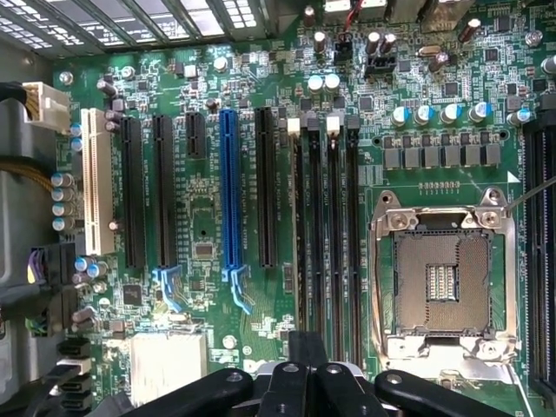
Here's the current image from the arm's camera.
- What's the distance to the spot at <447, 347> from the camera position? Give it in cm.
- 18.5 cm
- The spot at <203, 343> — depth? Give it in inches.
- 8.0 in
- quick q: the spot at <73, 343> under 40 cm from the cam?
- Yes
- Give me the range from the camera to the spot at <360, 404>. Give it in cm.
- 8.6 cm
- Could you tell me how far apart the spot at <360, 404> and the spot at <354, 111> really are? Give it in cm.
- 15.2 cm
